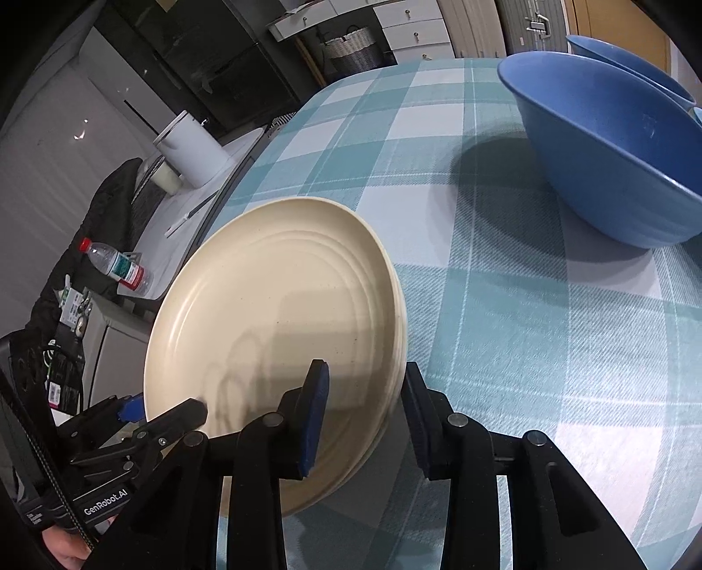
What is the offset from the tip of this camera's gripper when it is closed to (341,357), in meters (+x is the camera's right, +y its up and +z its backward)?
(-0.012, 0.009, -0.007)

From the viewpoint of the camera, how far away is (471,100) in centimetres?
22.0

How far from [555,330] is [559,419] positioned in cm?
4.6

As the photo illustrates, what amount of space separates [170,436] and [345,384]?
4.45 inches

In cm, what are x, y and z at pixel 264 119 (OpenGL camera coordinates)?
(-76.9, 144.4, -163.9)

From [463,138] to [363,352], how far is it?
0.205m

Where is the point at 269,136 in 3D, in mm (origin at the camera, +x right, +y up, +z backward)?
(-626, 1133, -1474)

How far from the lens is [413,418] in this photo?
0.084m

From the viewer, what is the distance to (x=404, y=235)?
17.3cm

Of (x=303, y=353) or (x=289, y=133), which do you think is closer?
(x=303, y=353)

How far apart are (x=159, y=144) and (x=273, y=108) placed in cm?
147.2

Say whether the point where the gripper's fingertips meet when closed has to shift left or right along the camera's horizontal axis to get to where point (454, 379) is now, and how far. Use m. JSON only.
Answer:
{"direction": "right", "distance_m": 0.044}

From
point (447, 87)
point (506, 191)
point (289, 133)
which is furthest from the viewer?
point (289, 133)

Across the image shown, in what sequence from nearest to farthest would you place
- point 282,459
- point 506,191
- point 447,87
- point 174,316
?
point 282,459 → point 506,191 → point 174,316 → point 447,87

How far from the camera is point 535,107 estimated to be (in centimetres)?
7.0

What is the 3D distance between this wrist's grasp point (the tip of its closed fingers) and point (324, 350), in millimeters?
29

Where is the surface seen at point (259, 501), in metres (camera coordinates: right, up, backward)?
(-0.023, -0.044, -0.045)

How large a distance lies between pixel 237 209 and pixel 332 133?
0.479 ft

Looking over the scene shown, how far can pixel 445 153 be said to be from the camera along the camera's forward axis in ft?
0.637

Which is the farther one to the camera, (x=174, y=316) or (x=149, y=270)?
(x=149, y=270)

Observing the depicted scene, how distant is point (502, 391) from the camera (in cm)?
11.3

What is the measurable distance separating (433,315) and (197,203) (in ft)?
2.322

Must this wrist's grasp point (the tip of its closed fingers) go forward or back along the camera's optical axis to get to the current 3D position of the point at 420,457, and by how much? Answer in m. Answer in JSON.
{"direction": "back", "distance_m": 0.058}

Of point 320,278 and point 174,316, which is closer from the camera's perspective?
point 320,278

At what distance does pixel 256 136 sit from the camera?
0.633m

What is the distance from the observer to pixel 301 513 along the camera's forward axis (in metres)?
0.120

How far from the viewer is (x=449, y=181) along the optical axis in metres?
0.179
